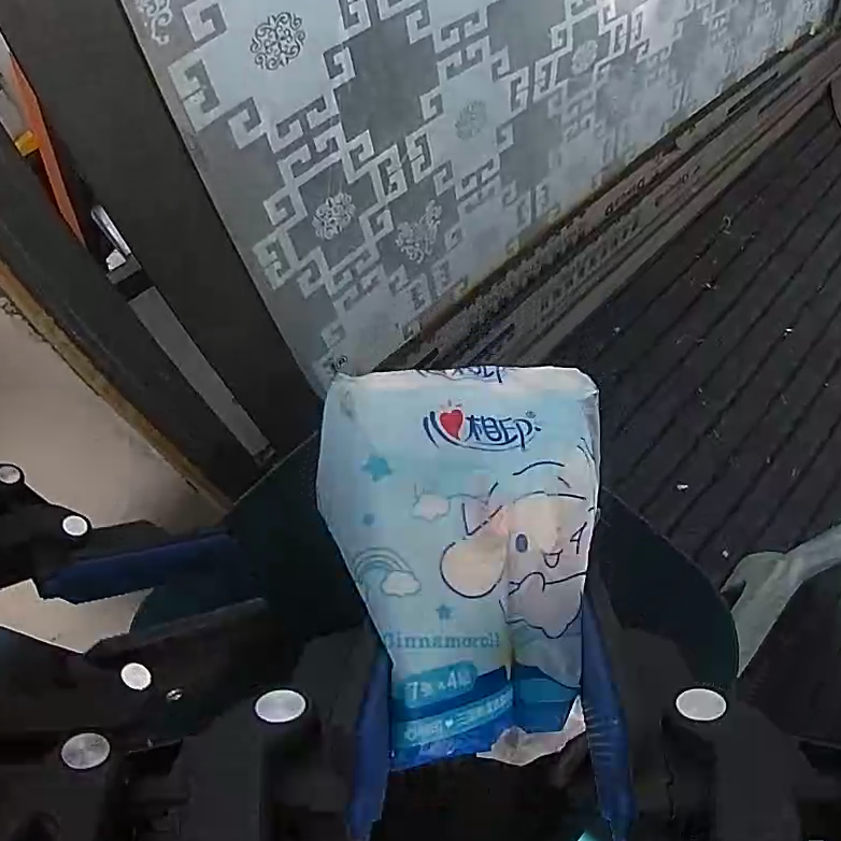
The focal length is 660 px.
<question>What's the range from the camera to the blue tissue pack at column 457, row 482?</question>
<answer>Approx. 10.8 centimetres</answer>
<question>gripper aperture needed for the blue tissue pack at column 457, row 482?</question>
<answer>Approx. 4.0 centimetres</answer>
